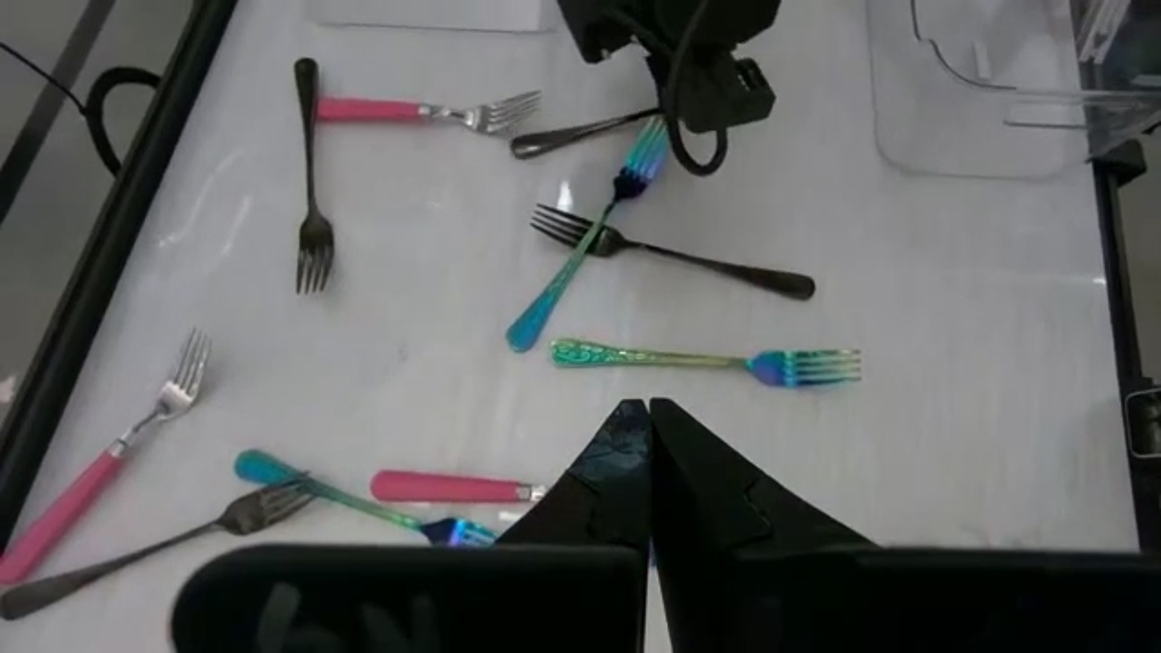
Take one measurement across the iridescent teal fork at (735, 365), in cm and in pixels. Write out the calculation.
Physical span ≈ 21.2 cm
Opposite edges: (553, 358), (859, 370)
Span in pixels = √((859 - 553)² + (370 - 358)²) = 306 px
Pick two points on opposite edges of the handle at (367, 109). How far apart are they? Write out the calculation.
Physical span ≈ 8.5 cm
Opposite edges: (318, 109), (421, 109)
Span in pixels = 421 - 318 = 103 px
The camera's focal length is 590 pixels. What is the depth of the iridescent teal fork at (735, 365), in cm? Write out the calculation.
Distance = focal length × physical span / span in pixels = 590 × 21.2 / 306 = 40.9 cm
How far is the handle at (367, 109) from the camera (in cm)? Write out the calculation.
Distance = focal length × physical span / span in pixels = 590 × 8.5 / 103 = 48.7 cm
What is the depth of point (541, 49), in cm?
49.4
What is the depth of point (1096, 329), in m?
0.409
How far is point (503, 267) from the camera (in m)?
0.434
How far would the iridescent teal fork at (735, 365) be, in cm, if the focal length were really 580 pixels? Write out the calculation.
Distance = focal length × physical span / span in pixels = 580 × 21.2 / 306 = 40.2 cm
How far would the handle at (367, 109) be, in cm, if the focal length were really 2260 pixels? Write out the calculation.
Distance = focal length × physical span / span in pixels = 2260 × 8.5 / 103 = 186.5 cm
